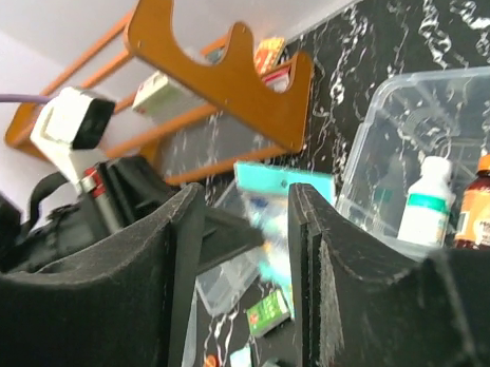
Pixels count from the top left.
Pulling the brown orange-capped bottle located at (486, 214) to centre it in the picture: is the trailing edge its right or left side?
Answer:
Right.
Which way should the gripper move sideways to bump into the white bottle located at (430, 195), right or left, from the camera's view?
Answer:
Right.
